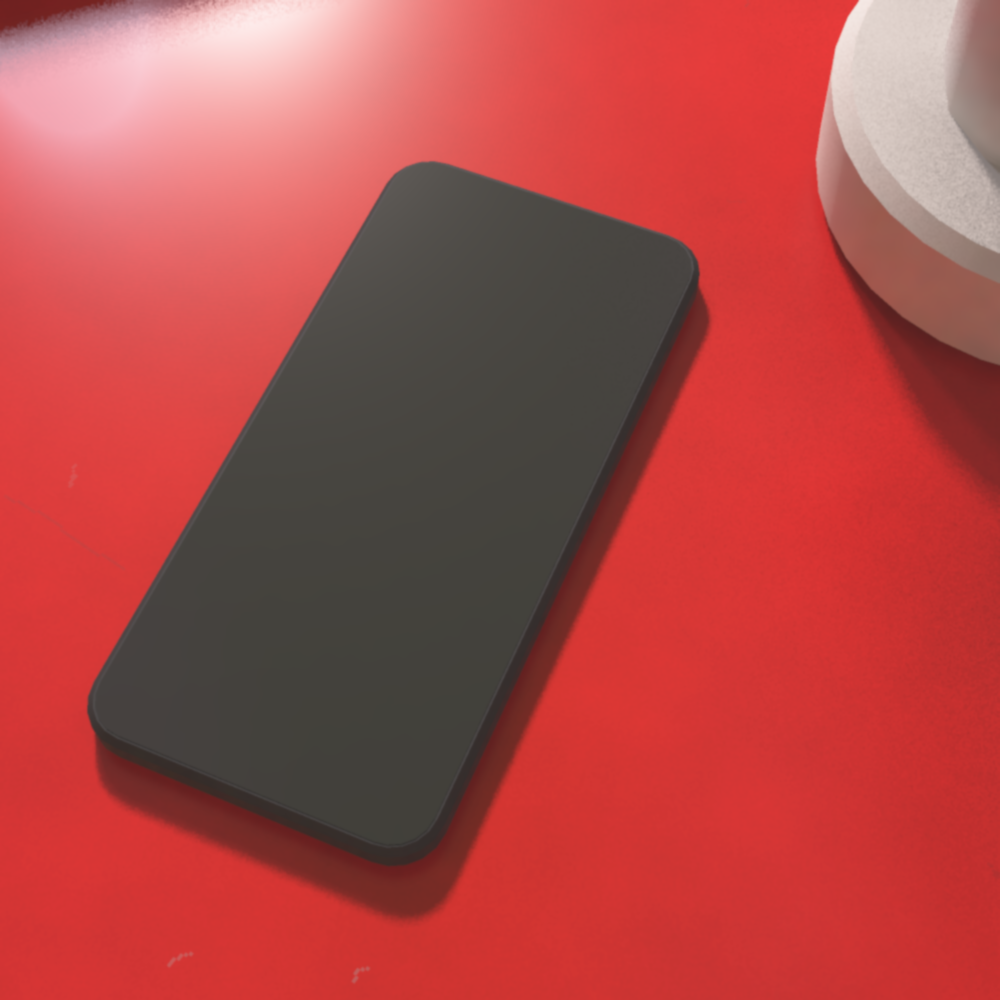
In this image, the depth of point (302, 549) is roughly 38.9 centimetres.
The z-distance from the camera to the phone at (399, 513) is 39.2 centimetres.
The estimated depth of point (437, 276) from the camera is 42.3 centimetres.
